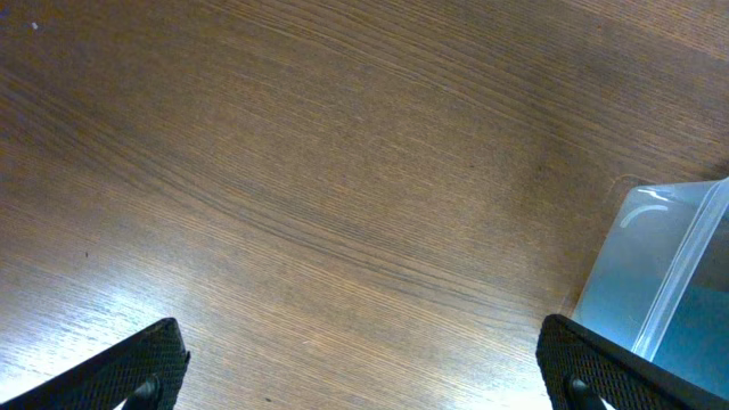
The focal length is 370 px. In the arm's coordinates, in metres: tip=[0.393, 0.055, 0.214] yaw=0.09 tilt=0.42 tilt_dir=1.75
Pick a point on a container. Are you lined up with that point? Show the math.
Container: at (654, 300)
Where the gripper would land: (373, 234)
Offset right in the image: about 0.162 m
Offset up in the image: about -0.024 m
Image right, in the arm's axes = (cos(yaw), sin(yaw)) = (cos(0.09), sin(0.09)) = (0.996, 0.090)
Image up, in the arm's axes = (-sin(yaw), cos(yaw)) = (-0.090, 0.996)
Move = offset right * image right + offset up * image up = 0.162 * (0.996, 0.090) + (-0.024) * (-0.090, 0.996) = (0.164, -0.009) m
Goal = tip + move = (0.393, 0.055) + (0.164, -0.009) = (0.557, 0.046) m
Length of the move = sqrt(0.164^2 + (-0.009)^2) = 0.164 m
Lined up (within 0.02 m)? 0.164 >= 0.02, so no
